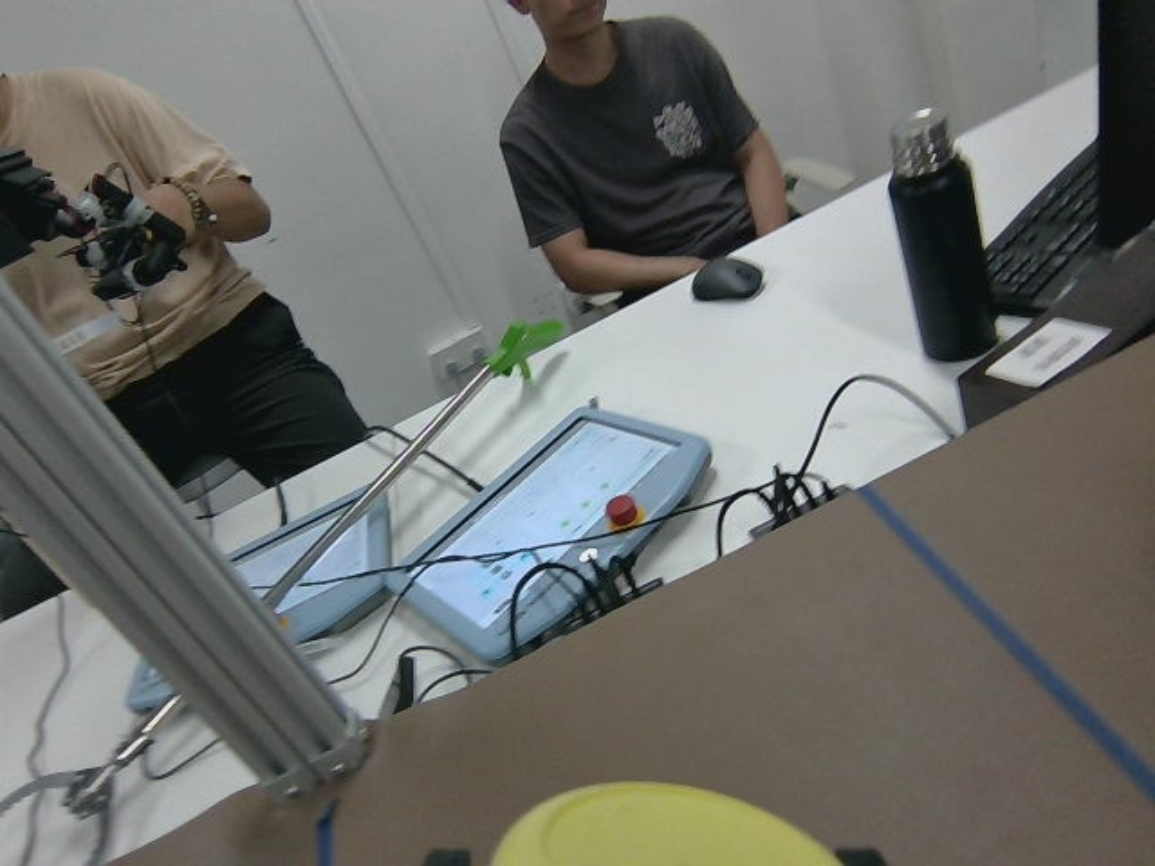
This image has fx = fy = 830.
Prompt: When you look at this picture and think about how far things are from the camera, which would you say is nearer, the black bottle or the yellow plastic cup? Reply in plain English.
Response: Should be the yellow plastic cup.

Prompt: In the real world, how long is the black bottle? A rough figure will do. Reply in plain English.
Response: About 23 centimeters.

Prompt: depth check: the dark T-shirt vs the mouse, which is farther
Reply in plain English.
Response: The dark T-shirt, by depth.

